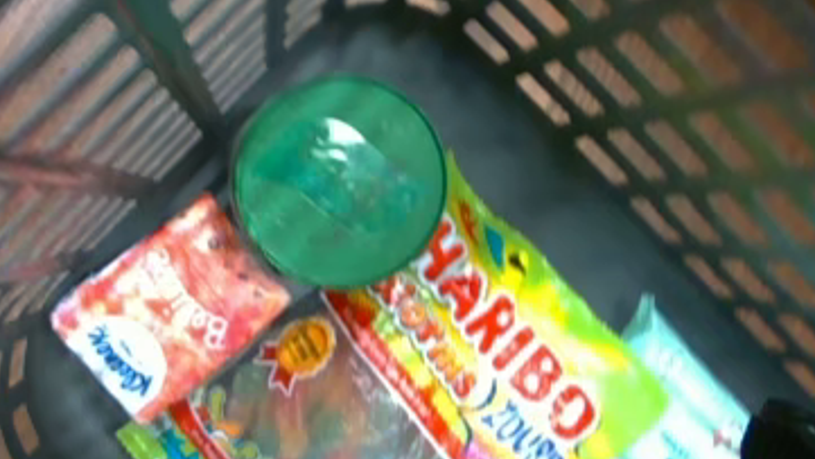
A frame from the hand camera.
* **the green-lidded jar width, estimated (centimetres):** 6.4
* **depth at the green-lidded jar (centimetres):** 22.1
